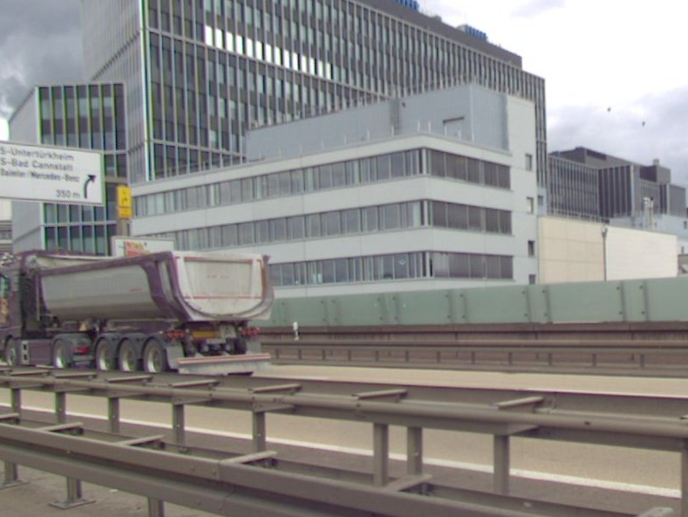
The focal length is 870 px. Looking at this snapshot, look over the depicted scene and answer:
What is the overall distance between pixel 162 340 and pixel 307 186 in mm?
52163

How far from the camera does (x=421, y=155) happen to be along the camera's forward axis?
63670mm

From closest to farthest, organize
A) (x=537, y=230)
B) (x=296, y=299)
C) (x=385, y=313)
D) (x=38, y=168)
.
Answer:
(x=296, y=299), (x=385, y=313), (x=38, y=168), (x=537, y=230)

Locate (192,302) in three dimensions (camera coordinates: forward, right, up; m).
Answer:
(19.57, -3.23, -0.95)

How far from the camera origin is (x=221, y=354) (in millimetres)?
18879

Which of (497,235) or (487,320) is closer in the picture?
(487,320)

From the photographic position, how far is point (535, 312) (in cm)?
2288

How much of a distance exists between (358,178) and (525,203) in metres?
15.5

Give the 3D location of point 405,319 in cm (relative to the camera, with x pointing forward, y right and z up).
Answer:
(2689, 195, -182)

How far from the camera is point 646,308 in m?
20.2

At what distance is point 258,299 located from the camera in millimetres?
19076

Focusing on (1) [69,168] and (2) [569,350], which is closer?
(2) [569,350]

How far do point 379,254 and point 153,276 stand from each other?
4595cm

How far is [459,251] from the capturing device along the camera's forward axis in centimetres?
6596

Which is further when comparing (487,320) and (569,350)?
(487,320)

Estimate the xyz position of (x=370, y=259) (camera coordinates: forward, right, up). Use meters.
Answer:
(66.68, 2.15, -0.10)

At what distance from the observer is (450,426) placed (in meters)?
6.13

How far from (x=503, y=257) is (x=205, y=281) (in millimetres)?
54490

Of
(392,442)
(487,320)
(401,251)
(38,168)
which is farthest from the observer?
(401,251)

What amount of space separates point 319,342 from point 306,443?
747 inches

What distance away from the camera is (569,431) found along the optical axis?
210 inches

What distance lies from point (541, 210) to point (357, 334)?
50.3 meters

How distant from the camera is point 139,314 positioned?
2205 cm
